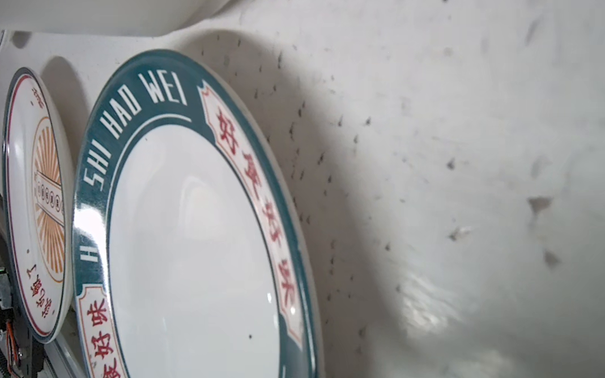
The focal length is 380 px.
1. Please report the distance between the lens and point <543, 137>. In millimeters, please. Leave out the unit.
67
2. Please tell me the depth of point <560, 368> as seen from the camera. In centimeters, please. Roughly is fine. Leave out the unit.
7
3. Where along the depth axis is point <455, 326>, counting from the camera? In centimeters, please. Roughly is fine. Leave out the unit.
8
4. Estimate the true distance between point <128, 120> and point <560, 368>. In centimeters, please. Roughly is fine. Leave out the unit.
17
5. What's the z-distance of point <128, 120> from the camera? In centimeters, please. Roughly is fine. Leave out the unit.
16
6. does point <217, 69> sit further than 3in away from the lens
yes
